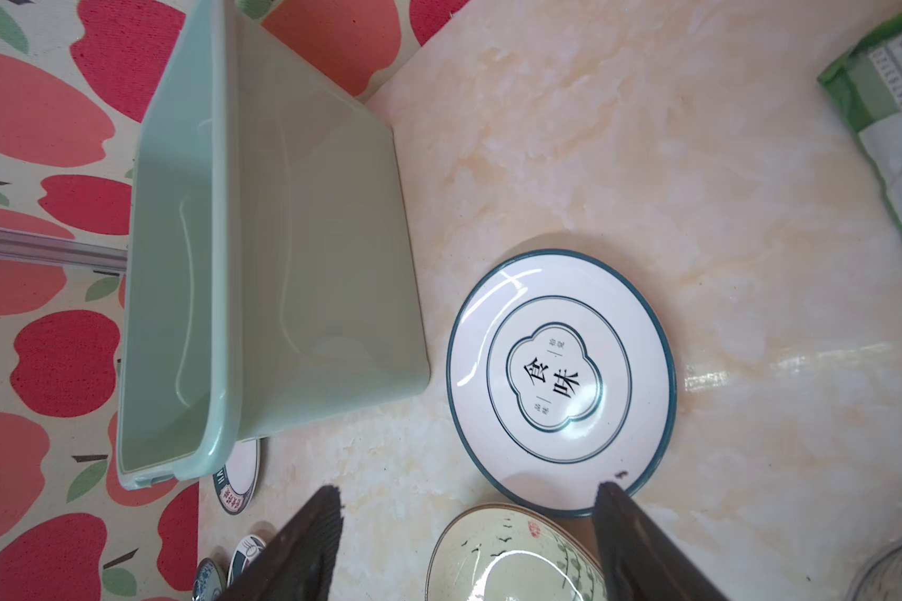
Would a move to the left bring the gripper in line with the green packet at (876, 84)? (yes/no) No
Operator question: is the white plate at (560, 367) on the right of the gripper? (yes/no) Yes
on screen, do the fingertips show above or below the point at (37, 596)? Above
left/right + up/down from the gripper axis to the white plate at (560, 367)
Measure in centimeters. 7.5 cm to the right and 7.6 cm down
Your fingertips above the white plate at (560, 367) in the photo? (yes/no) No
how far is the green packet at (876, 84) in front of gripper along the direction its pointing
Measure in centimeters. 13.8 cm
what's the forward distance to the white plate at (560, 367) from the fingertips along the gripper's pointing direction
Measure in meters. 0.158 m
